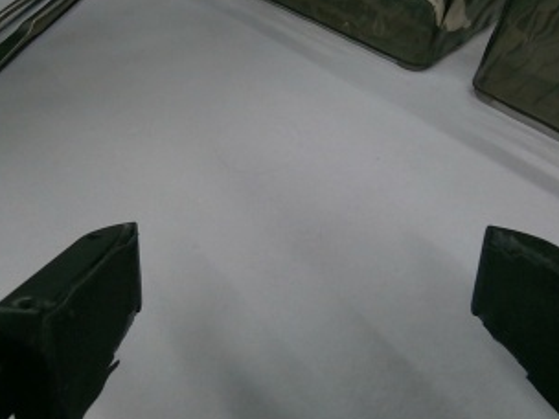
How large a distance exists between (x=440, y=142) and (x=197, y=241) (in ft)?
0.361

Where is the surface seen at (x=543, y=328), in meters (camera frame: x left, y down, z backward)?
(-0.047, 0.021, -0.073)

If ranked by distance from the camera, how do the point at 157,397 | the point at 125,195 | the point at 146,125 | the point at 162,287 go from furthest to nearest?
the point at 146,125
the point at 125,195
the point at 162,287
the point at 157,397

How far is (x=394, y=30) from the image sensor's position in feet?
0.670

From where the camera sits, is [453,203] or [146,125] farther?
[146,125]

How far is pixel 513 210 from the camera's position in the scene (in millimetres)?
149

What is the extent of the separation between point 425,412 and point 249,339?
0.053 meters

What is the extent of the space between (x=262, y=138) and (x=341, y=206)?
0.168ft

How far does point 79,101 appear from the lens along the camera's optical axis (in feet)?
0.669

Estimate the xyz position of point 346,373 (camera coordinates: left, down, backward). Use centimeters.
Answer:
(-1.9, 4.8, -11.6)

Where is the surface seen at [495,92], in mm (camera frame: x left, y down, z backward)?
(-99, -54, -187)

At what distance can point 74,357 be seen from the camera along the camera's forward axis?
0.203 ft

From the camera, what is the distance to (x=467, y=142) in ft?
0.566

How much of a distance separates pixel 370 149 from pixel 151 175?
9.4cm

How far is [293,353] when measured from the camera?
4.72 inches

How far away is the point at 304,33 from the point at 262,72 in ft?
0.146

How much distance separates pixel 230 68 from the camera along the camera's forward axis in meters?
0.217

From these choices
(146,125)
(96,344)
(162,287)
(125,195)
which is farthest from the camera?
(146,125)

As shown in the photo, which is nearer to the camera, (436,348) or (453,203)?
(436,348)

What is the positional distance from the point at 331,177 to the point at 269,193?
0.026 meters

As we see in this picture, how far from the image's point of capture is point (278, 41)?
0.231 m

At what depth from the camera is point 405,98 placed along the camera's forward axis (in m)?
0.193

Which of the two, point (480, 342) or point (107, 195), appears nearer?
point (480, 342)
